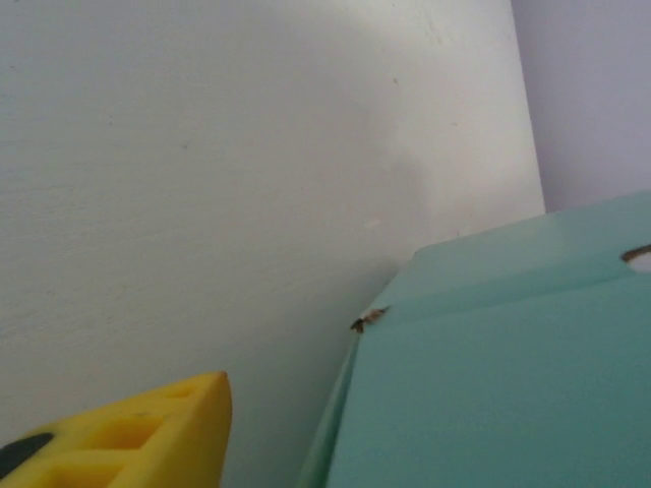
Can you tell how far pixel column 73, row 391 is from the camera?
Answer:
9.6cm
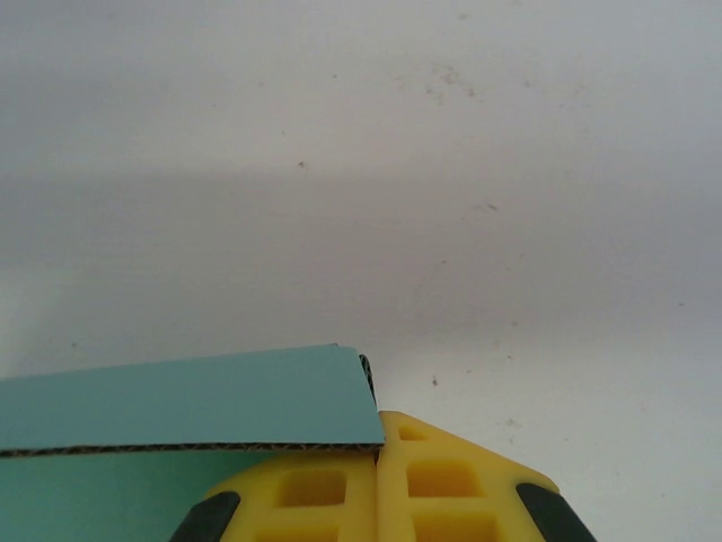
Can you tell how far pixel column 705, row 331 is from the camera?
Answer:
23.0cm
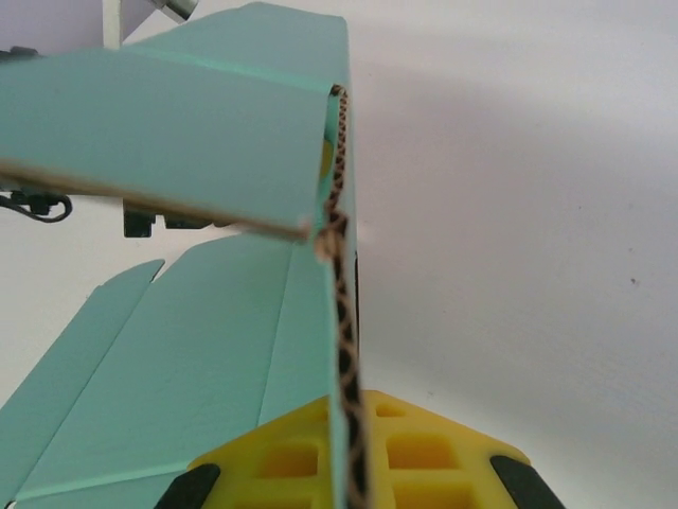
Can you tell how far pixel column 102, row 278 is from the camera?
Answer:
35.3cm
